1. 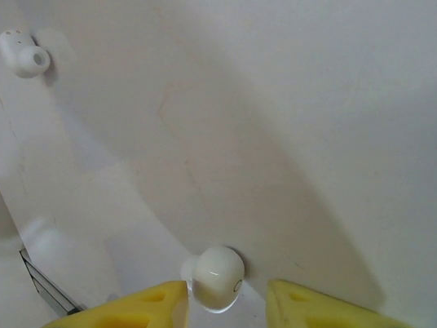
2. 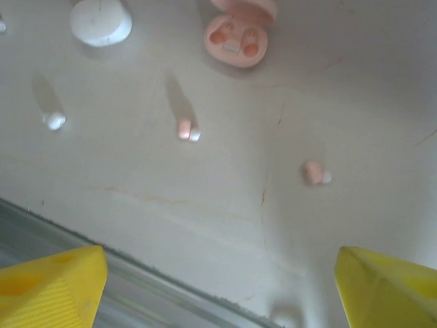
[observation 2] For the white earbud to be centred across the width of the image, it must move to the right.
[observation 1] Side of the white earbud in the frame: left.
